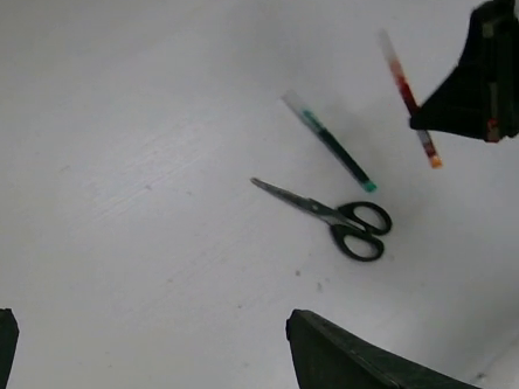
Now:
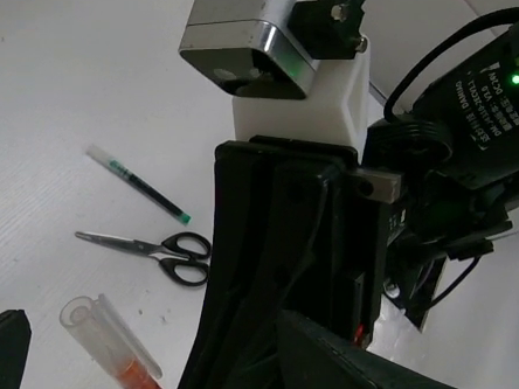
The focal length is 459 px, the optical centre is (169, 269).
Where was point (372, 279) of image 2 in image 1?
moved
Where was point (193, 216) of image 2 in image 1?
[379, 186]
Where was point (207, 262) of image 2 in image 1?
[382, 239]
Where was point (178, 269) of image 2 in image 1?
[348, 239]
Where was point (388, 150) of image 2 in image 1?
moved
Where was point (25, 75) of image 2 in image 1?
[237, 5]
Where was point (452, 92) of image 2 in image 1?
moved
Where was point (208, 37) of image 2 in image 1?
moved
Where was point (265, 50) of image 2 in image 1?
out of view
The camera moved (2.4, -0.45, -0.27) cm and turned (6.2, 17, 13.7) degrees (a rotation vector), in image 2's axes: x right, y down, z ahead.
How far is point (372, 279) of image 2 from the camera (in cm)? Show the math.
Match in image 1: it moved, so can't triangulate
Estimated depth ≈ 19.4 cm
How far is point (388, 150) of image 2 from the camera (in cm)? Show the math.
Match in image 1: it moved, so can't triangulate
Estimated depth ≈ 21.1 cm
